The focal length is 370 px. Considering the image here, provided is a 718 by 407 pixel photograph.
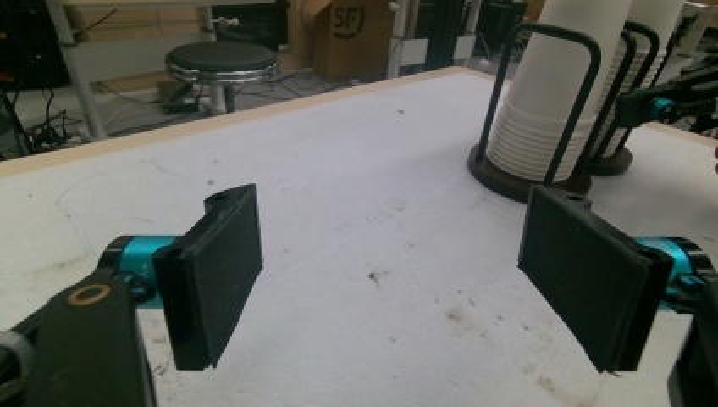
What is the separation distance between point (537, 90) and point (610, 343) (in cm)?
25.5

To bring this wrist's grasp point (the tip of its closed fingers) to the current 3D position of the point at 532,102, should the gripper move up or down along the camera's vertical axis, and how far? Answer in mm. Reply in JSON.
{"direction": "up", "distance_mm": 86}

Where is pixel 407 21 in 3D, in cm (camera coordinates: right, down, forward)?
(29.1, -110.2, 221.7)

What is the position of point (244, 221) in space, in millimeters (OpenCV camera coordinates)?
(-28, 4, 91)

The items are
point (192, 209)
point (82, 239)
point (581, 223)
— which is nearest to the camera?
point (581, 223)

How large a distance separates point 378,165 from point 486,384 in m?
0.209

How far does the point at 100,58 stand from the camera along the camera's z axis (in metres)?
1.478

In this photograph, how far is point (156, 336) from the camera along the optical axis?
176 millimetres

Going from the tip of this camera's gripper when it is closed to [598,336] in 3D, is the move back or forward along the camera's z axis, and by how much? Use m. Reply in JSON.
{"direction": "back", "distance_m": 0.039}

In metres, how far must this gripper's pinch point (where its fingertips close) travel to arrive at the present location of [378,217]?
0.157

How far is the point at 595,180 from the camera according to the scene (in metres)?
0.348

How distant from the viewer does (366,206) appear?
28.1 cm

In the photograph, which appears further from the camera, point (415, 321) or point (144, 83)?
point (144, 83)

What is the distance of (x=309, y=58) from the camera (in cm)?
278.4

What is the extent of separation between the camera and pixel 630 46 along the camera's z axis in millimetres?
280

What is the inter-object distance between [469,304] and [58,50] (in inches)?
90.88

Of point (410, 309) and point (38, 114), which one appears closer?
point (410, 309)

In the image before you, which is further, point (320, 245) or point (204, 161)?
point (204, 161)

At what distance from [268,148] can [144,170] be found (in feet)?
0.343

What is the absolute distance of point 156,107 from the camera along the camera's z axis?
6.447 ft

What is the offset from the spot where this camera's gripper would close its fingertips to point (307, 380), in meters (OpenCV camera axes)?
(-0.033, 0.072, 0.050)

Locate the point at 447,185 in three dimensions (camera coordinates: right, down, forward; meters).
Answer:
(0.076, -0.015, 0.317)

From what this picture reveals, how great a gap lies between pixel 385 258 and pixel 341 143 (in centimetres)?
16.8

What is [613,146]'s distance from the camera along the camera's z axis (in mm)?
362

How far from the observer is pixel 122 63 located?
5.094ft

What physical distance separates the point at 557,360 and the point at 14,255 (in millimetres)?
304

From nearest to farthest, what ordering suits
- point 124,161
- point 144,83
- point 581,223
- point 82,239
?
point 581,223, point 82,239, point 124,161, point 144,83
